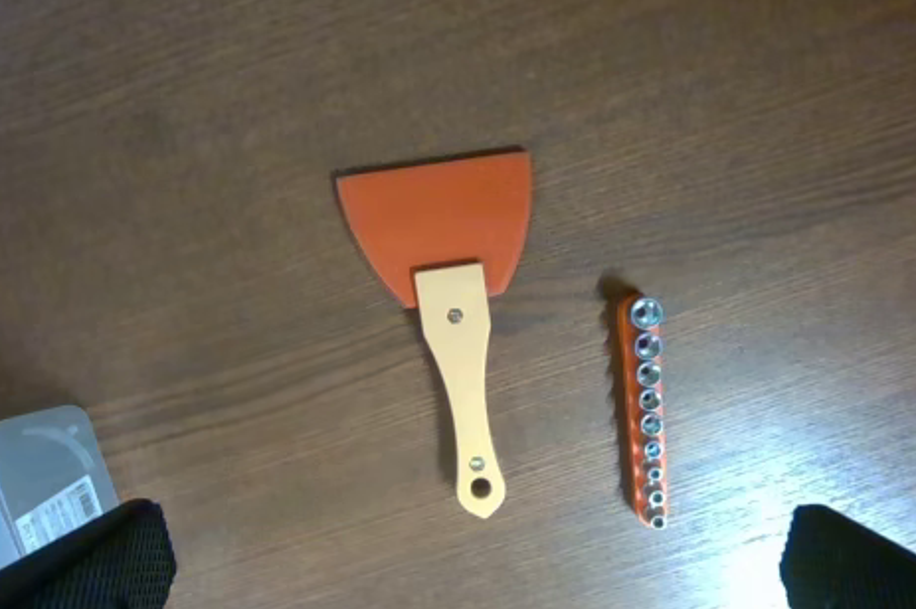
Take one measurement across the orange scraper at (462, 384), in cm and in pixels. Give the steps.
Real span ≈ 18.2 cm
Endpoints: (432, 162), (481, 516)
Span in the image = sqrt((481 - 432)^2 + (516 - 162)^2) = 357 px
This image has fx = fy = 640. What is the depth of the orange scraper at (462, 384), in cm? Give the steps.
Depth = focal length * real span / span in the image = 640 * 18.2 / 357 = 32.6 cm
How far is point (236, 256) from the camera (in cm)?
33.2
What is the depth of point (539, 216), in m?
0.334
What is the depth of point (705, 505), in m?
0.346
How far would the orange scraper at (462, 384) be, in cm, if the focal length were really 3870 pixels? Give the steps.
Depth = focal length * real span / span in the image = 3870 * 18.2 / 357 = 197.3 cm
